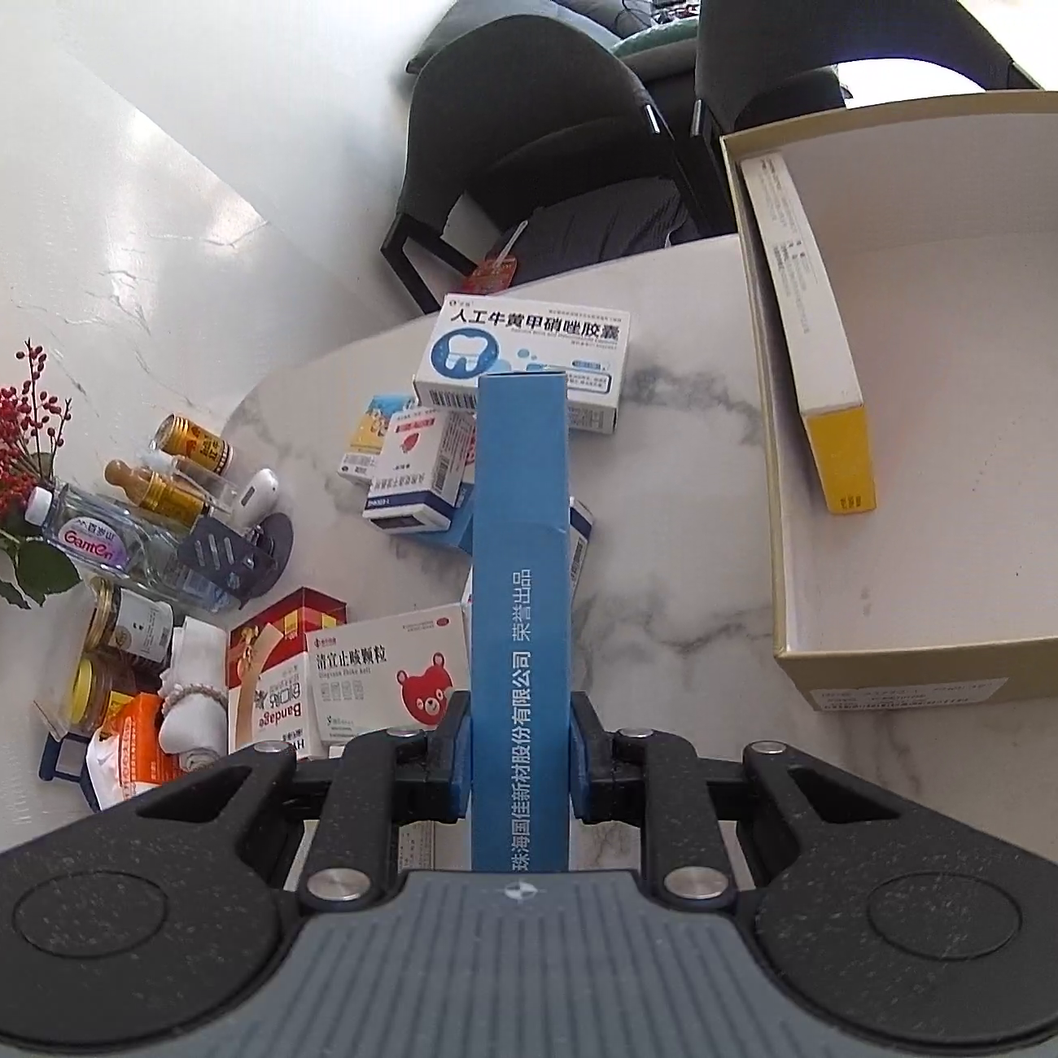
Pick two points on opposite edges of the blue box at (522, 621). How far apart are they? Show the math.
Physical size ~ 2.0 cm
Edges: (471, 621), (571, 622)
Size in the image = sqrt((571 - 471)**2 + (622 - 621)**2) = 100 px
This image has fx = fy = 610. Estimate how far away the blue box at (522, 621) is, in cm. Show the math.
Depth = focal length * physical size / size in the image = 610 * 2.0 / 100 = 12.2 cm
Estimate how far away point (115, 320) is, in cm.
57.6
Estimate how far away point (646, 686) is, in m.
0.311
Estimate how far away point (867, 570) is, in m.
0.261
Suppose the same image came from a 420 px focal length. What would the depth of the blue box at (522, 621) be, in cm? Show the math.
Depth = focal length * physical size / size in the image = 420 * 2.0 / 100 = 8.4 cm
